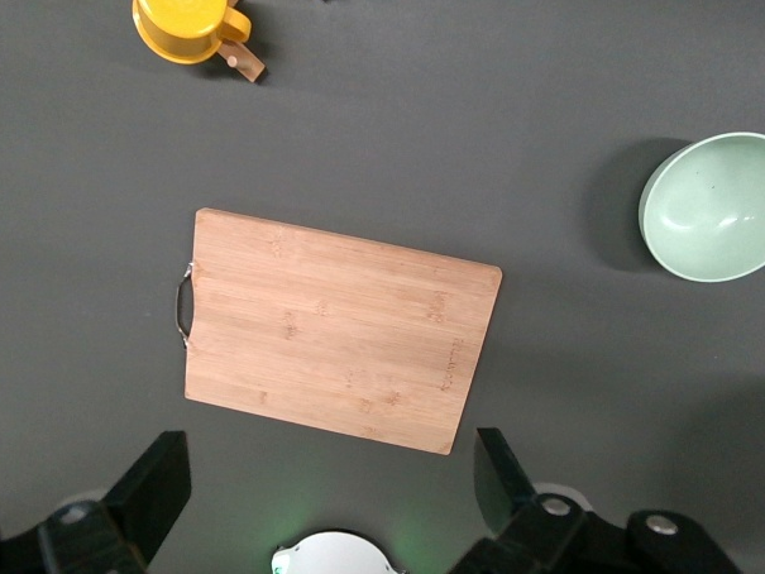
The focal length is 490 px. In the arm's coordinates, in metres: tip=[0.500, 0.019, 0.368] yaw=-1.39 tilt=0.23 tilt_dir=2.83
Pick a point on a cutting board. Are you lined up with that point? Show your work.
Cutting board: at (325, 330)
Going straight down, the gripper lands at: (392, 232)
Offset right in the image ≈ -0.075 m
Offset up in the image ≈ -0.109 m
Image right, in the arm's axes = (cos(yaw), sin(yaw)) = (cos(-1.39), sin(-1.39)) = (0.180, -0.984)
Image up, in the arm's axes = (-sin(yaw), cos(yaw)) = (0.984, 0.180)
Move = offset right × image right + offset up × image up = -0.075 × (0.180, -0.984) + (-0.109) × (0.984, 0.180) = (-0.121, 0.054) m
Goal = tip + move = (0.500, 0.019) + (-0.121, 0.054) = (0.379, 0.073) m
Length of the move = √((-0.121)² + 0.054²) = 0.133 m
Lined up (within 0.02 m)? 0.133 ≥ 0.02, so no
